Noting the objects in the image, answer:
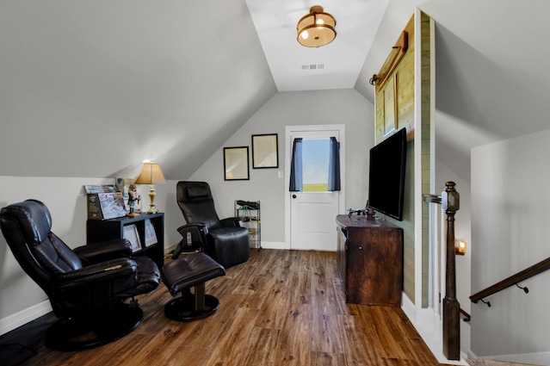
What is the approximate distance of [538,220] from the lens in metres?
1.90

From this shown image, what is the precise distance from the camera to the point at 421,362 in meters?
1.44

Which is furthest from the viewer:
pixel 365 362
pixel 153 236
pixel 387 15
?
pixel 153 236

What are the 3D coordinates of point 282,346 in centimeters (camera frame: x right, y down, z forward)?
(5, 111, 159)

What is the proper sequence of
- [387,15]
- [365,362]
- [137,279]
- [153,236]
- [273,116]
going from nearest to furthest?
[365,362] → [137,279] → [387,15] → [153,236] → [273,116]

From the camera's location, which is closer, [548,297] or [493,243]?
[548,297]

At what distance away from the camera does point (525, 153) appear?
1977 millimetres

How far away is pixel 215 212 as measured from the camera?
3.85m

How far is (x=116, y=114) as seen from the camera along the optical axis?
1.99 m

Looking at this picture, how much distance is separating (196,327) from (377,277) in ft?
5.20

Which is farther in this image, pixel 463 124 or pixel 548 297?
pixel 463 124

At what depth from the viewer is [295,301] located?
2195mm

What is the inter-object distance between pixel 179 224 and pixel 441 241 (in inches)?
146

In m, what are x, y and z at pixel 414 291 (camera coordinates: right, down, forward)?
(1.10, 0.86, 1.86)

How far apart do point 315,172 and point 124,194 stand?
271cm

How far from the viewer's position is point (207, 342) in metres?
1.63

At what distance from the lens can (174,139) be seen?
2.92 m

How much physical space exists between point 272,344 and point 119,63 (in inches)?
87.4

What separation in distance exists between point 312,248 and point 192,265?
2325mm

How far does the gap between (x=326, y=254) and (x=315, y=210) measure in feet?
2.34

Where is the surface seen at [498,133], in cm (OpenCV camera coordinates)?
(200, -45, 211)

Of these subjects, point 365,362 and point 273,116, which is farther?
point 273,116

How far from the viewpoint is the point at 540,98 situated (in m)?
1.54
